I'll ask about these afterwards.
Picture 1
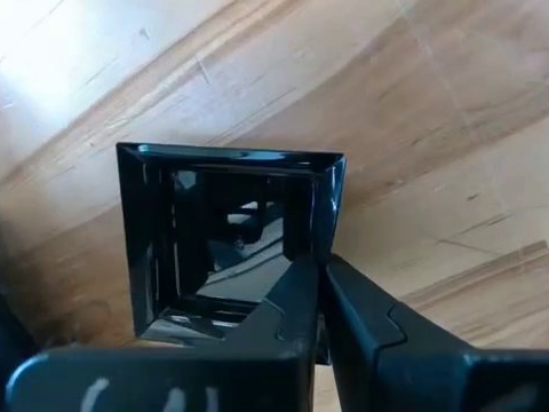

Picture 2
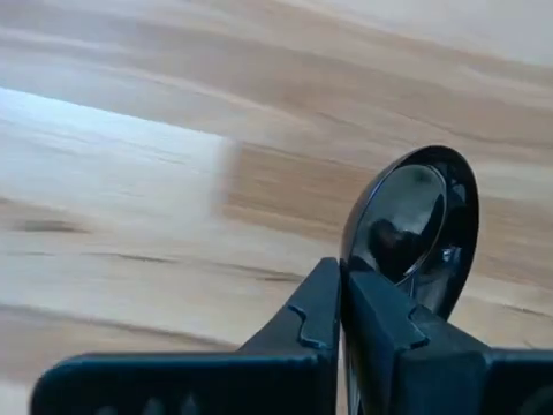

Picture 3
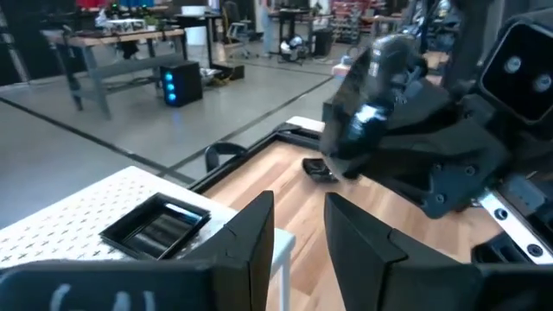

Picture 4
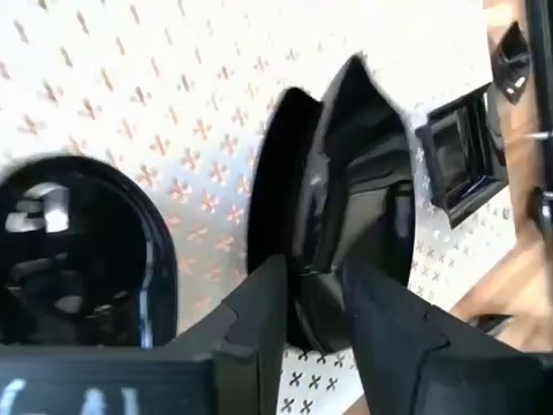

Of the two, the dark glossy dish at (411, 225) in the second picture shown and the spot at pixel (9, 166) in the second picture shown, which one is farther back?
the spot at pixel (9, 166) in the second picture shown
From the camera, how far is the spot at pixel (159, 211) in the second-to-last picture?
10.2 in
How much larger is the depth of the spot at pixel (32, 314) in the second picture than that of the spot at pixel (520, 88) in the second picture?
1.5 in
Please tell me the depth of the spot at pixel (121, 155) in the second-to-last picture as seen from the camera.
95.1 in
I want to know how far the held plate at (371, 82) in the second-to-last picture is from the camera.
4.5 in
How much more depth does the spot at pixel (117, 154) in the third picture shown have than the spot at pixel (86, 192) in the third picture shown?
84.3 in
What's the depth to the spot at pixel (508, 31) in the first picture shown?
3.5 in
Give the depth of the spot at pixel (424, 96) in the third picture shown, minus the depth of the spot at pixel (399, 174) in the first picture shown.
2.7 in
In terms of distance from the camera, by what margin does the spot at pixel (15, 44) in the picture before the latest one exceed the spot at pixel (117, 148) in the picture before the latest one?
39.5 in
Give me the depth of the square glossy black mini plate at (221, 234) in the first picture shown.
4.5 in
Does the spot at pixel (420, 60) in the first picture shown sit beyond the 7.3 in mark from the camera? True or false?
false
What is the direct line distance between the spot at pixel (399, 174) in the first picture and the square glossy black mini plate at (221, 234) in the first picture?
2.2 in
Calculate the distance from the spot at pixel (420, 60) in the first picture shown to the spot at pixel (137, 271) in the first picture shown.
3.9 in
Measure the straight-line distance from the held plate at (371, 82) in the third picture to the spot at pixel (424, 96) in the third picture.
3.1 in
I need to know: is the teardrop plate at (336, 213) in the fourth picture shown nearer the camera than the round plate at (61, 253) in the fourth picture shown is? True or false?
false
